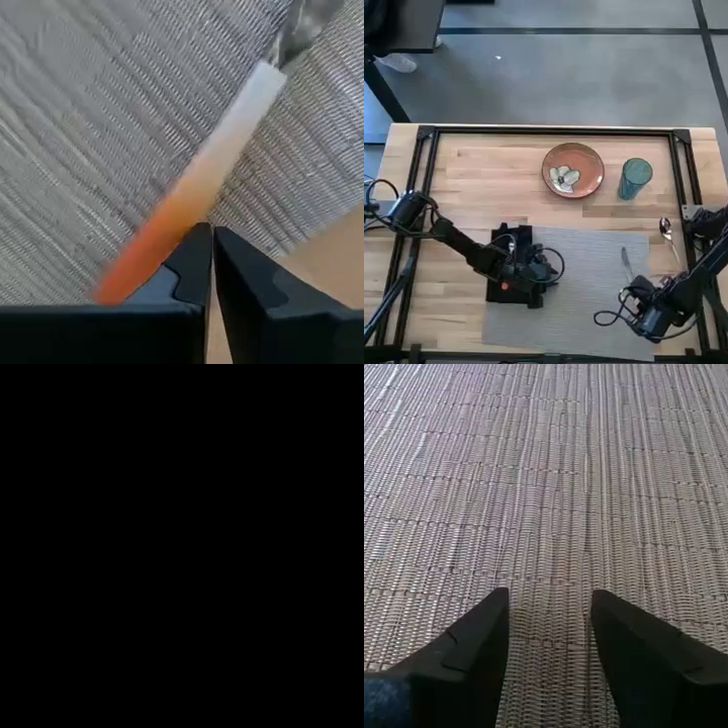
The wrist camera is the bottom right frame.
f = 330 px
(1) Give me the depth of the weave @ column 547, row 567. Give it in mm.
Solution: 134mm.
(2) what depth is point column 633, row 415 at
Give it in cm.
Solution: 20.0cm.
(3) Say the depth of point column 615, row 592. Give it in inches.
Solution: 5.1in.
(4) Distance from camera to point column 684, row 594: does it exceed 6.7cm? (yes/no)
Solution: Yes.
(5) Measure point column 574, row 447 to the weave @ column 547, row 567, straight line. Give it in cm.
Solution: 7.7cm.
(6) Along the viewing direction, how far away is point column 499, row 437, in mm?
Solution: 177mm.
